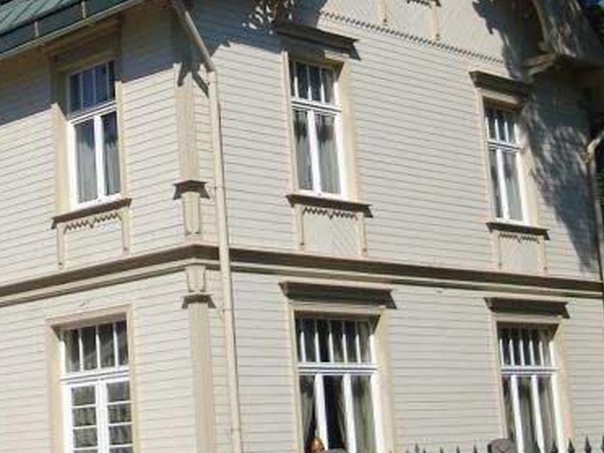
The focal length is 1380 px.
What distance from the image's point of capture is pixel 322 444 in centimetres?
1788

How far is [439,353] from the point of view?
20074mm

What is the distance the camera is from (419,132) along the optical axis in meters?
20.8

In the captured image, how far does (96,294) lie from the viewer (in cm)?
1780

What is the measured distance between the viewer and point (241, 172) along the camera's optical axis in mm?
17498

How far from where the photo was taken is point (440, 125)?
69.8 feet

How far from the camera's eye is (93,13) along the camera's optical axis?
1754 centimetres

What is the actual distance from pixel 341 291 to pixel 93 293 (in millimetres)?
3310

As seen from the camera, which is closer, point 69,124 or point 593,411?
point 69,124

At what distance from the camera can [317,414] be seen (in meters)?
18.1

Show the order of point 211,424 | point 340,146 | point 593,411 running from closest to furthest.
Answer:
point 211,424
point 340,146
point 593,411

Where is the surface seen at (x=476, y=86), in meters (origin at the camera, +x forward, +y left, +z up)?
(22.31, -2.79, 2.25)

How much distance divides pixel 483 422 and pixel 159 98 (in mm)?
7056

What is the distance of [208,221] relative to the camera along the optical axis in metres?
16.9

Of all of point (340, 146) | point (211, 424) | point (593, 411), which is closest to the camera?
point (211, 424)

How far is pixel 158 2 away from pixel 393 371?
598 centimetres

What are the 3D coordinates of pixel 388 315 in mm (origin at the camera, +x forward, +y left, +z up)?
(19308, -1194, -1231)

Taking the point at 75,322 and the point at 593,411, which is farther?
the point at 593,411

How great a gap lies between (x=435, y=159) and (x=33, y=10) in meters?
6.44

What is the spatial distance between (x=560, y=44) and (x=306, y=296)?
791cm

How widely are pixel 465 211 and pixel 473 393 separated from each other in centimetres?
280

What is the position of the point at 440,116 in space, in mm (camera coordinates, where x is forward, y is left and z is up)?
(21338, -2127, 1701)

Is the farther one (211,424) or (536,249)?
(536,249)
